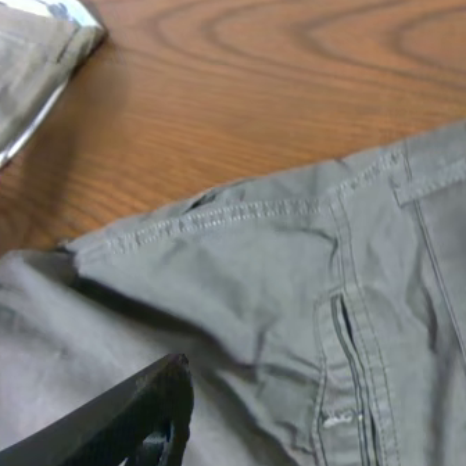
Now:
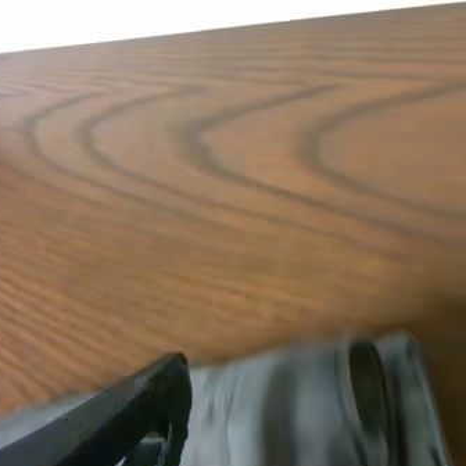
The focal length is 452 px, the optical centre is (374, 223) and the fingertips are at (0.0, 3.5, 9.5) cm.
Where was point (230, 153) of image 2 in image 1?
[336, 43]
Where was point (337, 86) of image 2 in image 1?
out of view
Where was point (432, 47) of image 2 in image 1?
out of view
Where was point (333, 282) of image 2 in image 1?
[419, 117]
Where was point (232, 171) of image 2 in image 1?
[339, 55]
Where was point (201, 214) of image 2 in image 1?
[320, 82]
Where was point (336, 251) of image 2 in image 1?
[419, 100]
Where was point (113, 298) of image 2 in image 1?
[265, 135]
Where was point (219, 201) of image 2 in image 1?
[332, 74]
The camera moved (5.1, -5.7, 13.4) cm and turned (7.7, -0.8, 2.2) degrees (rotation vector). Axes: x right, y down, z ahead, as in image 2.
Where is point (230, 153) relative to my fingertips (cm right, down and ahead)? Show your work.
In image 1: (336, 43)
Lens distortion: small
Without the rotation = (336, 43) rotated by (-7.7, 0.8, -2.2) degrees = (338, 112)
Parallax in x = 338 - 230 = 108 px
Pixels from centre = 338 - 374 = -36 px
Depth = (focal length × move right - pixels from centre × move ahead) / parallax = (452 × 5.1 - (-36) × 13.4) / 108 = (2305.2 - (-482.4)) / 108 = 2787.6 / 108 = 25.8 cm
Right of the camera = (x - centre x) × depth / focal length = (230 - 374) × 25.8 / 452 = -8.2 cm
Down from the camera = (y - centre y) × depth / focal length = (153 - 223) × 25.8 / 452 = -4.0 cm
Offset = (right, down, depth) - fingertips = (-8.2, -4.0, 25.8) - (0.0, 3.5, 9.5) = (-8.2, -7.5, 16.3) cm
Would closing now pinch that exact spot? no
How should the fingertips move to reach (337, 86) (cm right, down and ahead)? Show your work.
In image 1: out of view, so can't triangulate
Depth by eye ≈ 25.3 cm
Right of the camera = (x - centre x) × depth / focal length = (337 - 374) × 25.3 / 452 = -2.1 cm
Down from the camera = (y - centre y) × depth / focal length = (86 - 223) × 25.3 / 452 = -7.7 cm
Offset = (right, down, depth) - fingertips = (-2.1, -7.7, 25.3) - (0.0, 3.5, 9.5) = (-2.1, -11.2, 15.8) cm
Would closing now pinch that exact spot? no
